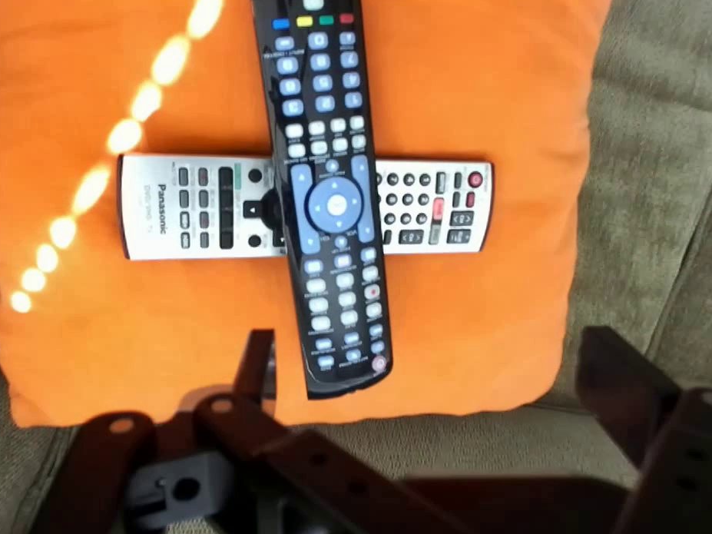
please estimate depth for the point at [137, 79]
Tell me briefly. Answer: The camera is 255 mm from the point at [137, 79].
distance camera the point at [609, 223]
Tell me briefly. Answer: Estimated at 553 mm.
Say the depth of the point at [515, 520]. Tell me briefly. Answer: Estimated at 87 mm.
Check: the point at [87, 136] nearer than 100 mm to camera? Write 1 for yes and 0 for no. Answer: 0
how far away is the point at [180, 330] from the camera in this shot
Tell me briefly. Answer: 299 mm or so.
